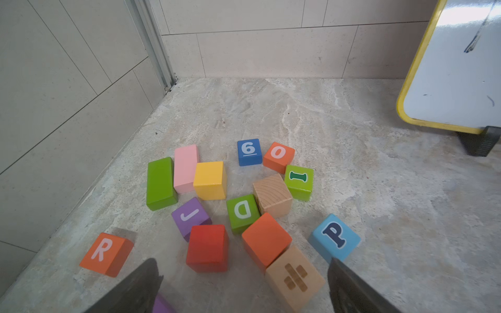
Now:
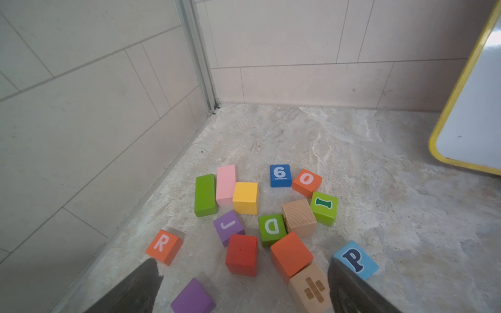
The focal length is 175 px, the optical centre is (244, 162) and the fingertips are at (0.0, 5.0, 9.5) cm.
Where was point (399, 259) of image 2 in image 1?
[377, 226]
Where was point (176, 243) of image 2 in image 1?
[123, 247]
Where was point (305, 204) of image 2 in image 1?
[279, 179]
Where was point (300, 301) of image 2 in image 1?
[280, 293]
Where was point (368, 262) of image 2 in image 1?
[350, 235]
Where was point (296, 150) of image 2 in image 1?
[265, 124]
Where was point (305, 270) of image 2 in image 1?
[283, 256]
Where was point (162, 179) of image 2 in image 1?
[106, 170]
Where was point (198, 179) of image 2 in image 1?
[150, 165]
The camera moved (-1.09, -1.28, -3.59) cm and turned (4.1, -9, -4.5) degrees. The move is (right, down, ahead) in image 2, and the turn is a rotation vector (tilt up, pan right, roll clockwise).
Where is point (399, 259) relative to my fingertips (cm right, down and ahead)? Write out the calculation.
Match in image 1: (377, 226)
Lens distortion: small
Without the rotation = (377, 226) rotated by (-4.1, 9, 4.5) degrees = (425, 265)
Disparity in x = 425 - 399 = 26 px
Pixels from centre = 425 - 244 = 181 px
Depth = (focal length × move right - pixels from centre × move ahead) / disparity = (175 × (-1.09) - 181 × (-3.59)) / 26 = (-190.75 - (-649.79)) / 26 = 459.04 / 26 = 17.7 cm
Right of the camera ≈ 15.7 cm
Down from the camera ≈ 9.2 cm
From the fingertips = (right, down, depth) - fingertips = (15.7, 9.2, 17.7) - (0.0, 5.0, 9.5) = (15.7, 4.2, 8.2) cm
Between the fingers? no
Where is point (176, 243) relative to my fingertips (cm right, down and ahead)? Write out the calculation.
Match in image 1: (123, 247)
Lens distortion: small
Without the rotation = (123, 247) rotated by (-4.1, 9, 4.5) degrees = (151, 246)
Disparity in x = 151 - 176 = -25 px
Pixels from centre = 151 - 244 = -93 px
Depth = (focal length × move right - pixels from centre × move ahead) / disparity = (175 × (-1.09) - (-93) × (-3.59)) / (-25) = (-190.75 - 333.87) / (-25) = -524.62 / (-25) = 21.0 cm
Right of the camera ≈ -8.1 cm
Down from the camera ≈ 9.1 cm
From the fingertips = (right, down, depth) - fingertips = (-8.1, 9.1, 21.0) - (0.0, 5.0, 9.5) = (-8.1, 4.1, 11.5) cm
Between the fingers? no
